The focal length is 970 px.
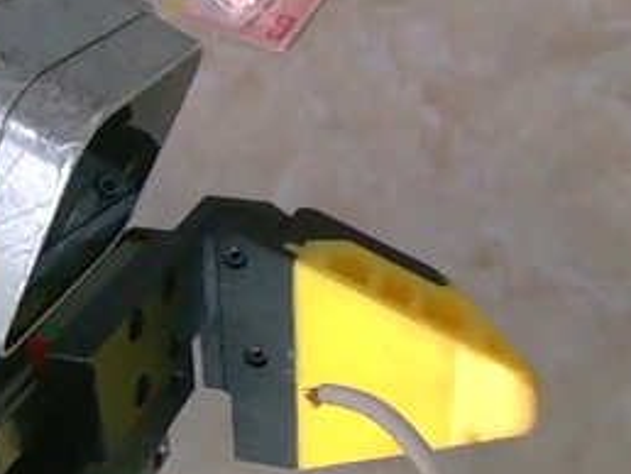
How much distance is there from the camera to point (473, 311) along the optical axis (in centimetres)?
22.0

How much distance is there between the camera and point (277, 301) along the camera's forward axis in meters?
0.215

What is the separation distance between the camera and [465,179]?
1.208 ft

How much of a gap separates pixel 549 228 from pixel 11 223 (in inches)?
9.10

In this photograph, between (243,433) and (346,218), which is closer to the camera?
(243,433)

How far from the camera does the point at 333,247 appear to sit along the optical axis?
219mm

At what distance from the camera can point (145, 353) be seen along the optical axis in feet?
0.629

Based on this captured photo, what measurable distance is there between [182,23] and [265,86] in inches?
4.45

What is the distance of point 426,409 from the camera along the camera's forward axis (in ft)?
0.711

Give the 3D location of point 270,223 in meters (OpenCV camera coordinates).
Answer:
(-0.009, -0.003, 0.218)

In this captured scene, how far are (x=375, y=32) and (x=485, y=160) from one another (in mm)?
115

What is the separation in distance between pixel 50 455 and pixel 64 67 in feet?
0.259

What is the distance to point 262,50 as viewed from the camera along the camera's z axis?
0.507 meters

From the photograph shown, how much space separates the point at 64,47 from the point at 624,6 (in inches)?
11.08

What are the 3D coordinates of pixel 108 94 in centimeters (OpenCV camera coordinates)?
(-2.6, -1.8, 13.0)

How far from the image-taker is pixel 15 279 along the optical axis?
137 millimetres

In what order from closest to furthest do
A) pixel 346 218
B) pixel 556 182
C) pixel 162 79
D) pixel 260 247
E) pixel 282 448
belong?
1. pixel 162 79
2. pixel 260 247
3. pixel 282 448
4. pixel 556 182
5. pixel 346 218

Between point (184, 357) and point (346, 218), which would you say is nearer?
point (184, 357)

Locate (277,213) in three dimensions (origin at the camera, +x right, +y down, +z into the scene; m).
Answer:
(-0.008, -0.005, 0.223)

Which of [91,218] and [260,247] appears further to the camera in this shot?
[260,247]

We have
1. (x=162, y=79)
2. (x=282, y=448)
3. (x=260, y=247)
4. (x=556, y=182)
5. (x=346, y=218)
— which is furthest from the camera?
(x=346, y=218)

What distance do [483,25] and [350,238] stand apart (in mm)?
215

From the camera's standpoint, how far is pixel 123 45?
141 mm
